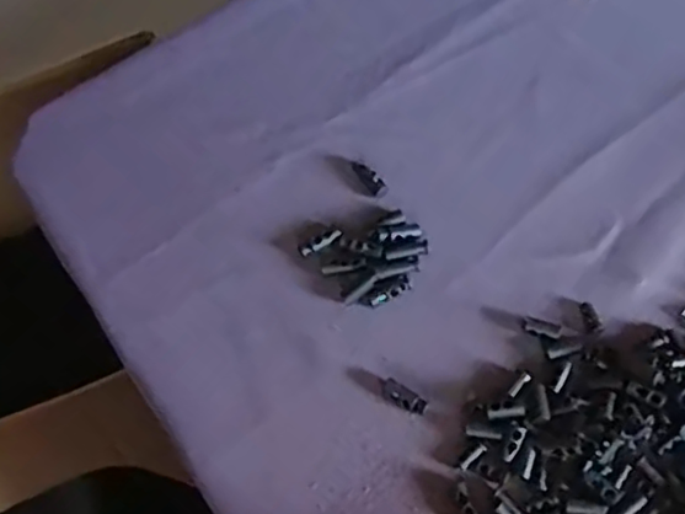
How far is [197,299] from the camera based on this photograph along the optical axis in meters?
0.413

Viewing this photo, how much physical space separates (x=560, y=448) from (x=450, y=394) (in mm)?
59

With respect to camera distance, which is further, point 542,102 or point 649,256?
point 542,102

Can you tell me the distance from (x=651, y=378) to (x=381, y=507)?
5.63 inches

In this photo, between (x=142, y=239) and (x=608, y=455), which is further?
(x=142, y=239)

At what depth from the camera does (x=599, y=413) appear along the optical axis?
35.4 centimetres

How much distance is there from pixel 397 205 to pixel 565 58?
0.153 meters

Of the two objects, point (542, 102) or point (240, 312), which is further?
point (542, 102)

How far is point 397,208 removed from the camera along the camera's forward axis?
16.52 inches

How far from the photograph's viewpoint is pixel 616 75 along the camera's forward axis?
1.502ft

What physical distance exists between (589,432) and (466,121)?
19.6 centimetres

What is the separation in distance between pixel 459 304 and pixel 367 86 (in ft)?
0.502

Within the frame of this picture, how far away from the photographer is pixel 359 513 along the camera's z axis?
0.357m

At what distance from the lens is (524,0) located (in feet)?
1.601

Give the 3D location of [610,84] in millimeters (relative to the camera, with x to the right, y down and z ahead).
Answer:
(165, -107, 455)

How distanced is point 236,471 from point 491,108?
255mm

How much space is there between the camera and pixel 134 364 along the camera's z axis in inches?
15.64

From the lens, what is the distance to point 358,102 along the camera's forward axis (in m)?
0.459

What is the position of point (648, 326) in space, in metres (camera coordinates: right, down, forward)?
(0.159, 0.036, 0.383)

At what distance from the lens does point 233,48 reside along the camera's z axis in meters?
0.473

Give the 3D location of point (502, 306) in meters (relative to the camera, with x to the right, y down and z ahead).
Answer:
(0.085, 0.027, 0.396)

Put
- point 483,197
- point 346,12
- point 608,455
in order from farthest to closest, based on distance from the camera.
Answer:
1. point 346,12
2. point 483,197
3. point 608,455

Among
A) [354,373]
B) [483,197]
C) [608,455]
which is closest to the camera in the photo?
[608,455]
